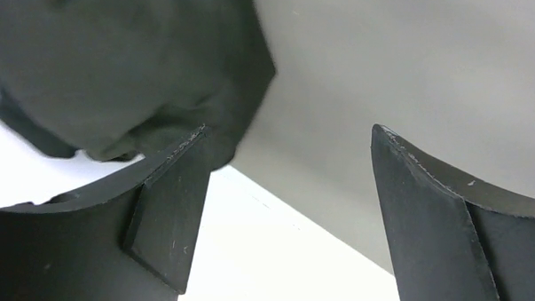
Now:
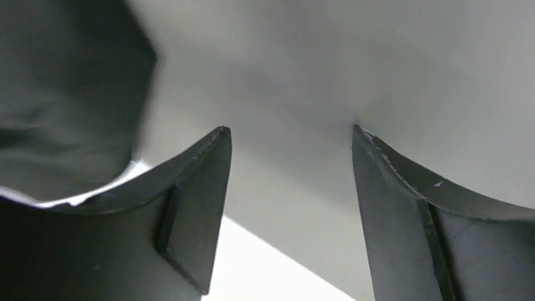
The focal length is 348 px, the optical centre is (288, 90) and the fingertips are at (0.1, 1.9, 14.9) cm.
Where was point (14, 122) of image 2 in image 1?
[180, 109]
